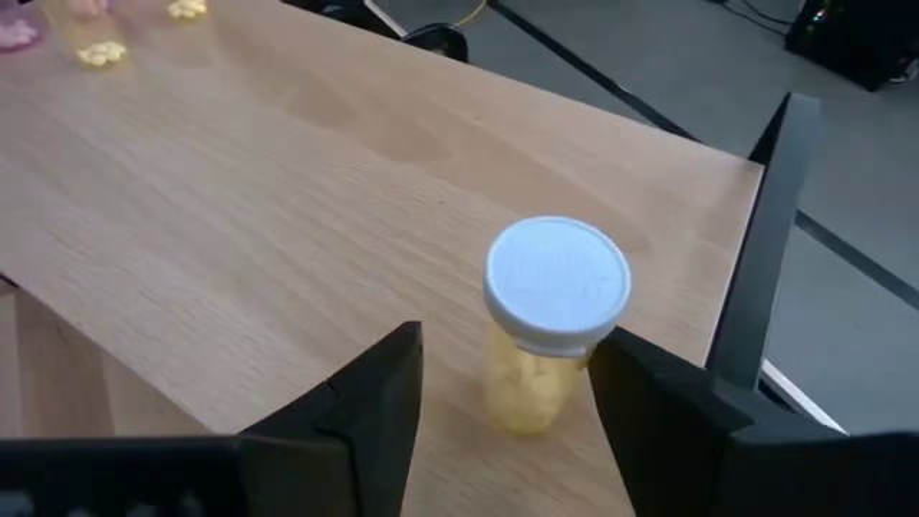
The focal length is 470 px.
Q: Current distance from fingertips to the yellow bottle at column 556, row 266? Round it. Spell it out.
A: three centimetres
